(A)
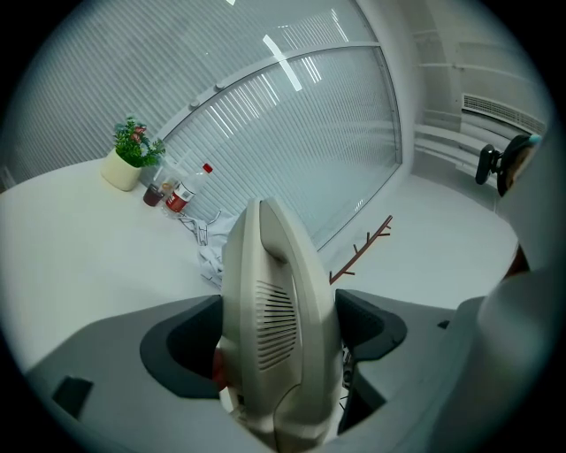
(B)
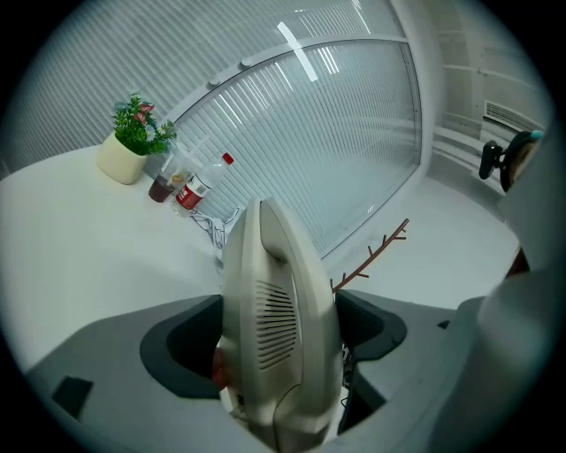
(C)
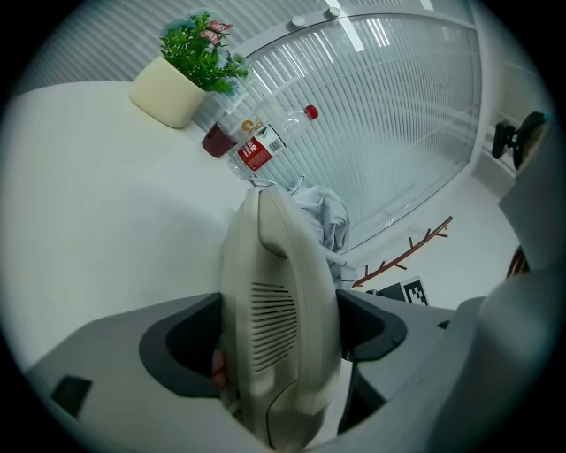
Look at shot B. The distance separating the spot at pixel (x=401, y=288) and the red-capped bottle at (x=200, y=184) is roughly 114.6 centimeters.
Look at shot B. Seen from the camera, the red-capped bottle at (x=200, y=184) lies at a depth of 30.8 centimeters.
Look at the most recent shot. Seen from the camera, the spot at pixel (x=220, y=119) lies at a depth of 19.7 centimeters.
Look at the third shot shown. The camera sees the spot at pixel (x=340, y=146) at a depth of 37.9 centimeters.
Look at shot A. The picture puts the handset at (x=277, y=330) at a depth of 6.9 centimeters.
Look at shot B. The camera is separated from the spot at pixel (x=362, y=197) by 78.3 centimeters.
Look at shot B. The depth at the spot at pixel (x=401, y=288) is 63.7 centimeters.
